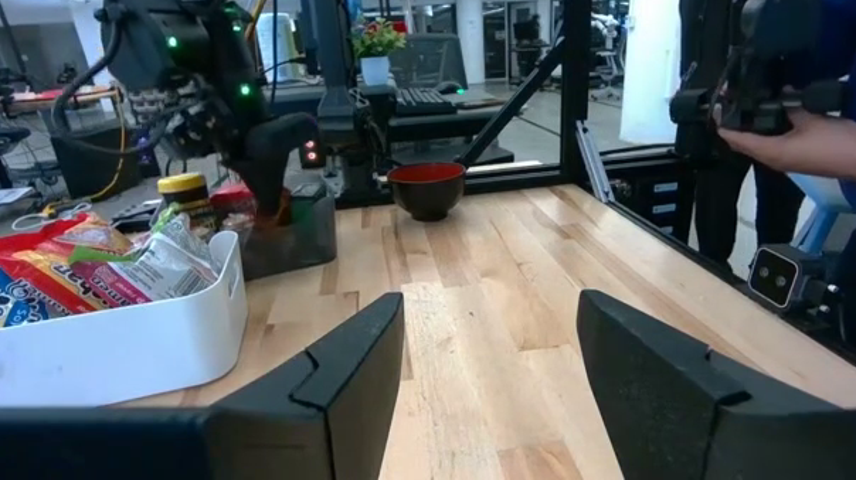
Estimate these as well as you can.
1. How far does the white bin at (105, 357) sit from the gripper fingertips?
0.348 metres
